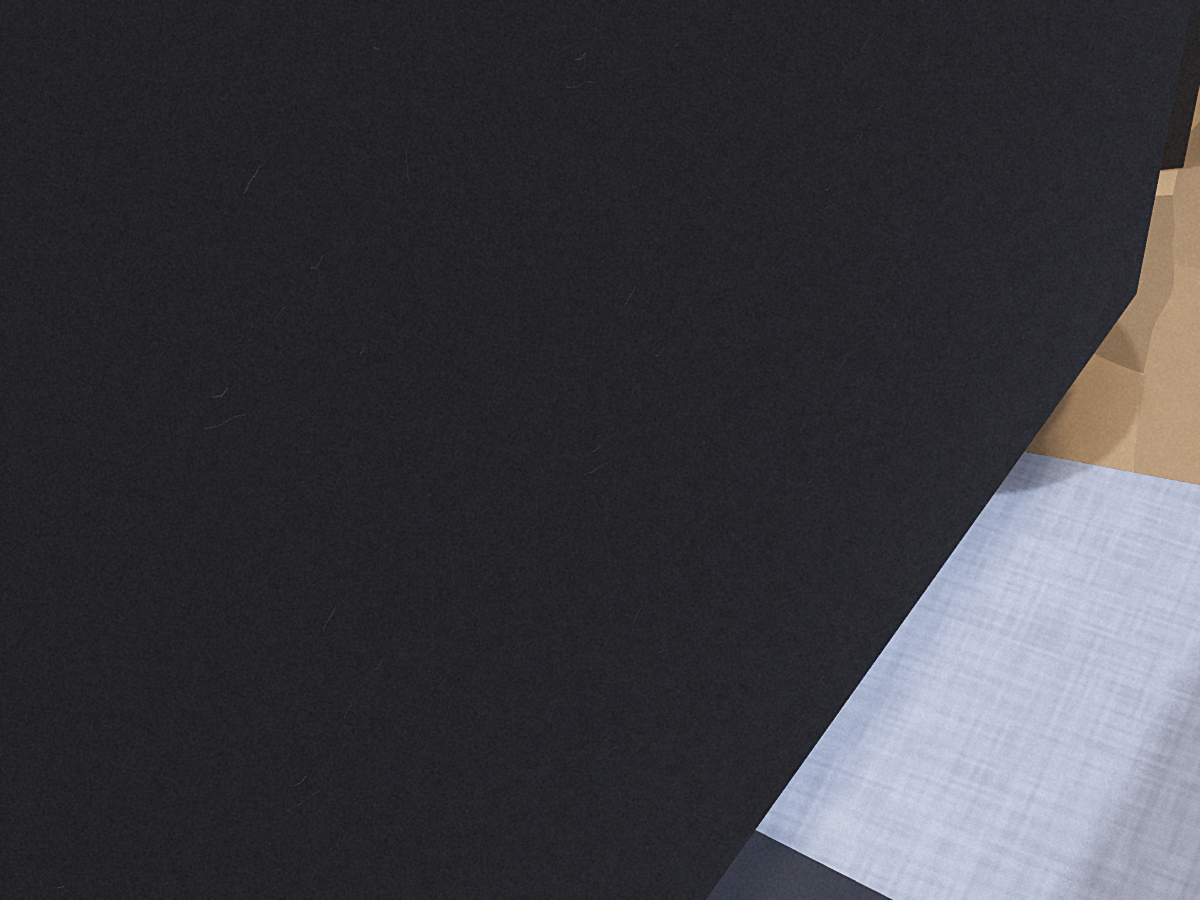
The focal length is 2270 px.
Which one's nearer, the surface at <182, 304> or the surface at <816, 714>?
A) the surface at <182, 304>
B) the surface at <816, 714>
Answer:
A
dist the surface at <935, 590> to the surface at <122, 653>?
A) 0.473 m
B) 0.249 m
C) 0.131 m
Answer:
A
How far is the surface at <1150, 243> from me, looking through this camera?
A) 0.827 m
B) 1.860 m
C) 1.240 m
Answer:
A
Quick check: how far is the surface at <464, 18> from the surface at <816, 714>?
A) 0.619 m
B) 0.289 m
C) 1.326 m
Answer:
B
the depth at the surface at <935, 590>?
A) 1.250 m
B) 0.715 m
Answer:
B
Quick one: the surface at <122, 653> or the surface at <1120, 251>, which is farther out from the camera?
A) the surface at <1120, 251>
B) the surface at <122, 653>
Answer:
A
0.1 m: is the surface at <464, 18> farther than that from the camera?
A) No
B) Yes
Answer:
B
